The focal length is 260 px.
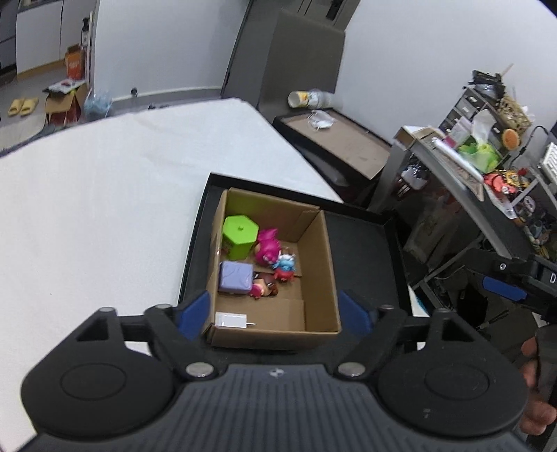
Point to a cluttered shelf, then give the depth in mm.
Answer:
[487, 167], 432 mm

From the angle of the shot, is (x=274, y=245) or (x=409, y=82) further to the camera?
(x=409, y=82)

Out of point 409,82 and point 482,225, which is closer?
point 482,225

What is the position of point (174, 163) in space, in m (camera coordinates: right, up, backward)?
(-0.205, 0.140, -0.486)

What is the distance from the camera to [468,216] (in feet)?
2.071

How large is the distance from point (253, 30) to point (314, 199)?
1.324m

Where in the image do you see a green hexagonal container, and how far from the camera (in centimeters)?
(240, 236), 35.9 centimeters

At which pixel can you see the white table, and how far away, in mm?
(97, 194), 383 mm

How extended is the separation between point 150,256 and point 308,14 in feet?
4.102

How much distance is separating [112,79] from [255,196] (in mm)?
1381

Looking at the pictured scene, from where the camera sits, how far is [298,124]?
79.5 cm

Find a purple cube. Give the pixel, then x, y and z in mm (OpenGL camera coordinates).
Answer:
[236,277], at (-51, -58, -330)

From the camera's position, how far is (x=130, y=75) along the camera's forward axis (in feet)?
3.613

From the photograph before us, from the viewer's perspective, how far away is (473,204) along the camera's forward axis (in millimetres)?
379

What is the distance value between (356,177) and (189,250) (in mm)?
483

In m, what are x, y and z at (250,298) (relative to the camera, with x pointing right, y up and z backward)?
(-0.035, -0.092, -0.356)

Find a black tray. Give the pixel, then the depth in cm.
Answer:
(368, 250), 50.6 cm

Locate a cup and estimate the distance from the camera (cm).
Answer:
[303, 99], 82.2 cm

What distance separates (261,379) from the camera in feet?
0.186

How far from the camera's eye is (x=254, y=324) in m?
0.333

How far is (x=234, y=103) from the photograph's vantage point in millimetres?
698

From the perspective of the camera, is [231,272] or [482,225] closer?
[231,272]

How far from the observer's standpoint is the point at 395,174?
56.7cm
